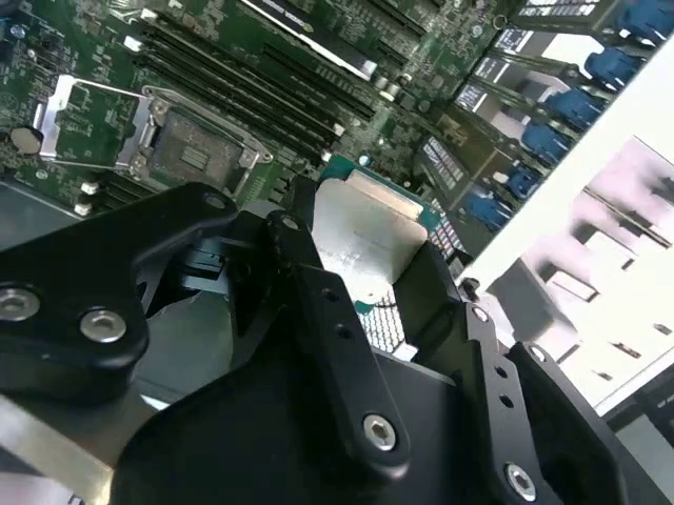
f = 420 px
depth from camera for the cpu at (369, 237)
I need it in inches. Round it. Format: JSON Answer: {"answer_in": 6}
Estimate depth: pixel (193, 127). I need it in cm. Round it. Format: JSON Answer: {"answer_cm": 31}
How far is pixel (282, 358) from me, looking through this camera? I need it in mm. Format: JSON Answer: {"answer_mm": 77}
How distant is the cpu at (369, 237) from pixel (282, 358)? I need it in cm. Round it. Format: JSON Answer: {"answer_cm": 7}
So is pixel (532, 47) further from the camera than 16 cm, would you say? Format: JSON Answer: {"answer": true}
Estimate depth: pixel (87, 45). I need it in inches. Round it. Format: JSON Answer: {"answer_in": 11}
